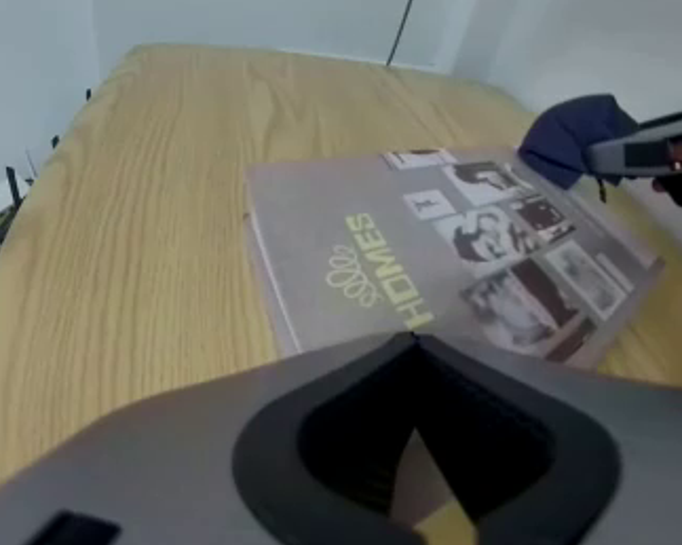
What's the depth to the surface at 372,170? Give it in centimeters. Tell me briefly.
Looking through the camera, the surface at 372,170 is about 19 cm away.
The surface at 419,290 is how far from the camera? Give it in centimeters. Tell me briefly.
The estimated depth of the surface at 419,290 from the camera is 14 cm.
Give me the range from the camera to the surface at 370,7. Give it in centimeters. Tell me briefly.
The surface at 370,7 is at a depth of 44 cm.
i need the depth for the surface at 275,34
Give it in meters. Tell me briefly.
The z-distance from the camera to the surface at 275,34 is 0.47 m.
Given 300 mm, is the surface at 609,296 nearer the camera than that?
yes
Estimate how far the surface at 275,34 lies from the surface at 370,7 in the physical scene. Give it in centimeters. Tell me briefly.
The surface at 275,34 lies at a distance from the surface at 370,7 of about 18 cm.
